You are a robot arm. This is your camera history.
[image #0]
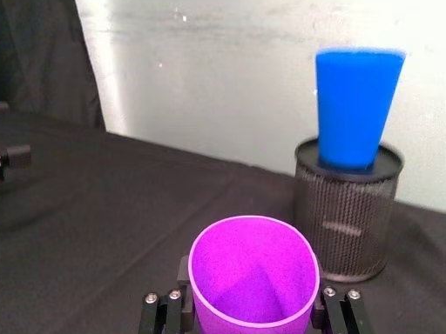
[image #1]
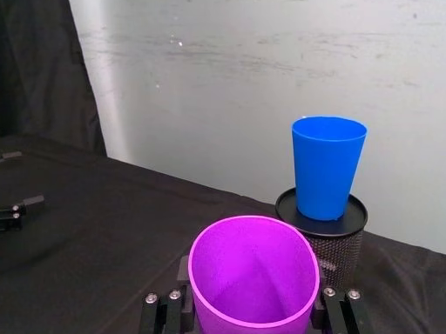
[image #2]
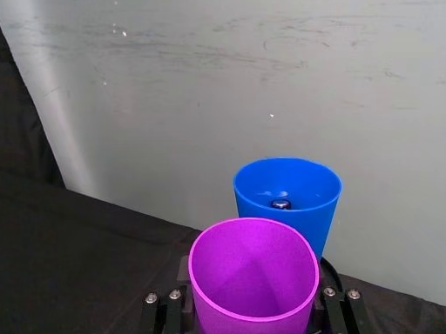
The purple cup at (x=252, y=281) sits 15 cm from the camera.
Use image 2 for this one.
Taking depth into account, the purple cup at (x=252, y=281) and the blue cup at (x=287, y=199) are 9 cm apart.
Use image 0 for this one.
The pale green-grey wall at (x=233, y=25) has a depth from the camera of 73 cm.
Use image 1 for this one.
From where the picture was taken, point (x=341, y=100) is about 69 cm away.
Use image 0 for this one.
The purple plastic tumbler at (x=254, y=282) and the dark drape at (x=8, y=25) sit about 84 cm from each other.
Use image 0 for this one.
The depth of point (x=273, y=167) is 83 cm.
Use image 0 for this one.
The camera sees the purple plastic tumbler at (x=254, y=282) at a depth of 17 cm.
